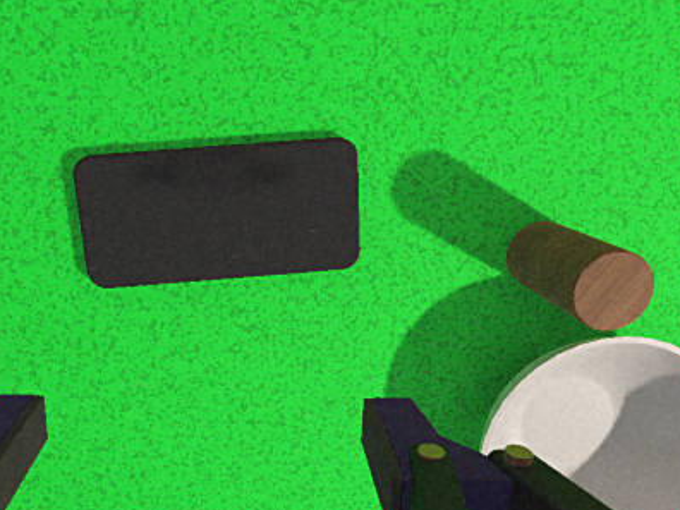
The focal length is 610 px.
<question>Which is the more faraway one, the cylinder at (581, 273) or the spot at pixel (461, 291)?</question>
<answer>spot at pixel (461, 291)</answer>
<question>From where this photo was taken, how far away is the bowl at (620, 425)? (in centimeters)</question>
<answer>39.1</answer>
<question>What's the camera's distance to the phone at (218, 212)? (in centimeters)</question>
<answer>30.9</answer>
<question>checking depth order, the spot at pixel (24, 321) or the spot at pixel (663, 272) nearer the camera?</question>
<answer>spot at pixel (24, 321)</answer>
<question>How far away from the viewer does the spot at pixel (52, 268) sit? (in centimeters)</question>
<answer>30.8</answer>
